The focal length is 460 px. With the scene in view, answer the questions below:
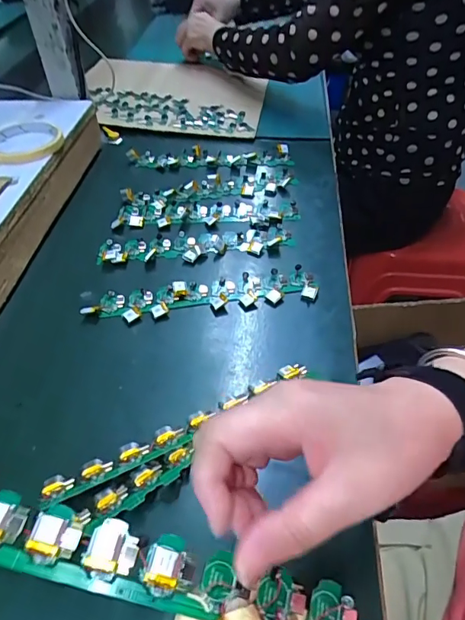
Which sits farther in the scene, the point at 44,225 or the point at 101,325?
the point at 44,225

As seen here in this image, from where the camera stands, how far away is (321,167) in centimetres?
63.7

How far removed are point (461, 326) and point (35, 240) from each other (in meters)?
0.587

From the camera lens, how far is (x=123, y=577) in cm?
21.2

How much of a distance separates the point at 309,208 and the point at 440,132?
1.086 feet

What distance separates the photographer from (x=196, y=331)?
0.443 m

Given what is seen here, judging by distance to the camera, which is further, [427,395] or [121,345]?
[121,345]

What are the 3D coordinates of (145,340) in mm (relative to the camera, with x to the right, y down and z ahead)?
(-81, 29, 433)

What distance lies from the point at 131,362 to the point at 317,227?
273 millimetres

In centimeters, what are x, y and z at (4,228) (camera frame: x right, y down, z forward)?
(-22.4, -8.0, 45.1)

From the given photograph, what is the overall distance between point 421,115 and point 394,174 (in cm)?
9.9

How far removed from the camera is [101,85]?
0.824 meters

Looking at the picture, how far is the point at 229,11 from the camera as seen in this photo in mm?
1097

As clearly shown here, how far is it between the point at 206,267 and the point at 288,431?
315 mm

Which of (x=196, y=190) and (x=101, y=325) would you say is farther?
(x=196, y=190)

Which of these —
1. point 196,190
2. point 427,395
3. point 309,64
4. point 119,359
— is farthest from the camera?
point 309,64

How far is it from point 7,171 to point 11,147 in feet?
0.260

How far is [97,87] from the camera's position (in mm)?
823

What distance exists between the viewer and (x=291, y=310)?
0.461 meters

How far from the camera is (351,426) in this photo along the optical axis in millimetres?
217

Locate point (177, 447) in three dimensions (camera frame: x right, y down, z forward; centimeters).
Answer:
(-4.1, 10.2, 34.2)

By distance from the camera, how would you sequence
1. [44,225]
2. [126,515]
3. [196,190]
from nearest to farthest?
[126,515] < [44,225] < [196,190]

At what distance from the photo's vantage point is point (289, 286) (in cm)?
48.0
